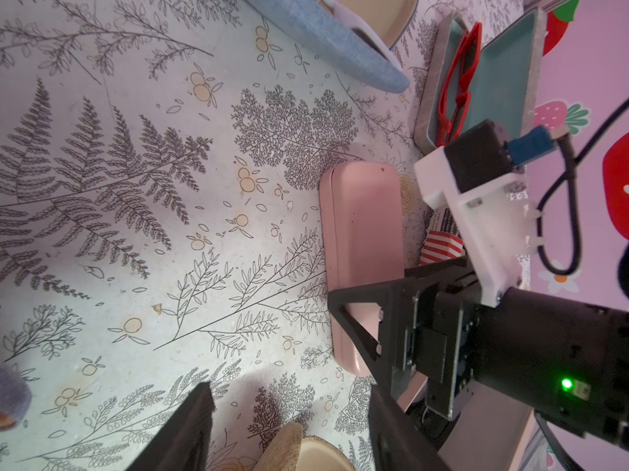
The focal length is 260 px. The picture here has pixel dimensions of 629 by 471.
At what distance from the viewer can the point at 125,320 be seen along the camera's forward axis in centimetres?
14.2

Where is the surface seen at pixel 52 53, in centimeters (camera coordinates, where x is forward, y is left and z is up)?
(12.5, 13.0, 8.5)

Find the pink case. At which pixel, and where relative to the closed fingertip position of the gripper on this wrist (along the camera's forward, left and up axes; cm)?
(362,244), offset (11.7, -4.3, 4.6)

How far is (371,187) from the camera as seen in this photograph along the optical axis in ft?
0.703

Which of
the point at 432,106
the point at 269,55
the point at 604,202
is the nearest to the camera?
the point at 269,55

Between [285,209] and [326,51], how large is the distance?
4.09 inches

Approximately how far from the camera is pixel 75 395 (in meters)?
0.128

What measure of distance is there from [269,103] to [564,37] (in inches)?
24.83

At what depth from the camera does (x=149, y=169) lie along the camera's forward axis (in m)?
0.150

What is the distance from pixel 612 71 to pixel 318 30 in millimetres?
601

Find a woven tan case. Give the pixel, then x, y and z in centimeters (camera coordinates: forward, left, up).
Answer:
(297, 444), at (15.8, 1.0, -12.0)

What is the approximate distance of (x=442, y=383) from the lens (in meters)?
0.143

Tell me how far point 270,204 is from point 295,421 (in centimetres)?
16.3

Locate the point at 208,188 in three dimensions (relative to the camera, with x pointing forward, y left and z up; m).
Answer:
(0.170, 0.070, 0.029)

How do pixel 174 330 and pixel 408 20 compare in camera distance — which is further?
pixel 408 20

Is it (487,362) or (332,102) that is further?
(332,102)

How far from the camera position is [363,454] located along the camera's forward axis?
0.834 feet

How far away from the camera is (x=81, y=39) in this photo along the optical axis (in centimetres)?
13.2

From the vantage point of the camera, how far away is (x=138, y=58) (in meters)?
0.147
